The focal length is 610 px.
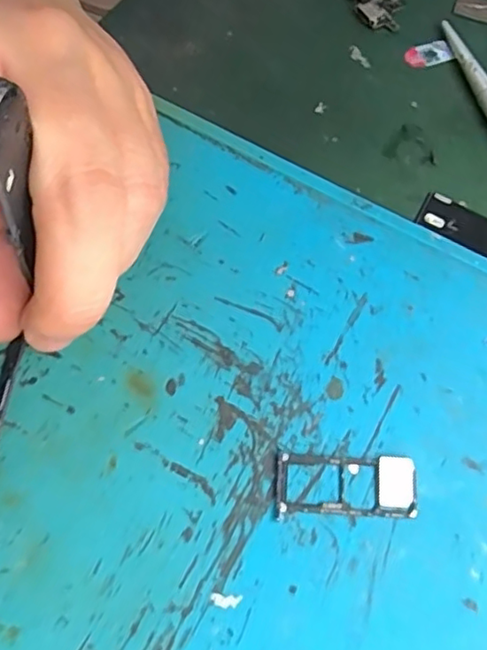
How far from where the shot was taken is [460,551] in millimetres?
169

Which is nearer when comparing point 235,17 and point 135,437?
point 135,437

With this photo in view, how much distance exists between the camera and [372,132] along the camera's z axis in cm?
21.6

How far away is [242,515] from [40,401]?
65 mm

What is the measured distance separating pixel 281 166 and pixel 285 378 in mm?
74

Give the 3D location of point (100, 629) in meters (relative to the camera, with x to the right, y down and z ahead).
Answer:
(-0.035, 0.073, 0.161)

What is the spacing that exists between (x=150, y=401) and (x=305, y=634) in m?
0.071

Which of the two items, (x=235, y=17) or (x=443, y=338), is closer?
(x=443, y=338)

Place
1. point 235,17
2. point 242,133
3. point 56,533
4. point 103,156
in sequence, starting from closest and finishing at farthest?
1. point 103,156
2. point 56,533
3. point 242,133
4. point 235,17

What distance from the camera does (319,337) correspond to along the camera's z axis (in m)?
0.186

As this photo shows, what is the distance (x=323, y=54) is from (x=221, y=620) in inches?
7.66

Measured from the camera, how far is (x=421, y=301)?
19.2 centimetres

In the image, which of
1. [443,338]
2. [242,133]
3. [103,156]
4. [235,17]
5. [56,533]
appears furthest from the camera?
[235,17]

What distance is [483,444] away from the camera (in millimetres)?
178

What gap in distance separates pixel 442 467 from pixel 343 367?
0.038 m

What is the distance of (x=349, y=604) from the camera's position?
0.165 metres

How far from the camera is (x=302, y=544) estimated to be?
16.9 centimetres

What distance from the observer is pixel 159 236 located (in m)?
0.195

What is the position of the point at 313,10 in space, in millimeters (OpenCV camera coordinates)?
(29, -130, 235)

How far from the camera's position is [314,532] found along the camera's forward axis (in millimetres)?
169

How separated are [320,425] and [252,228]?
6.6 centimetres

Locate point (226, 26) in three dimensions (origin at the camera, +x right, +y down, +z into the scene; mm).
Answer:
(-7, -119, 229)
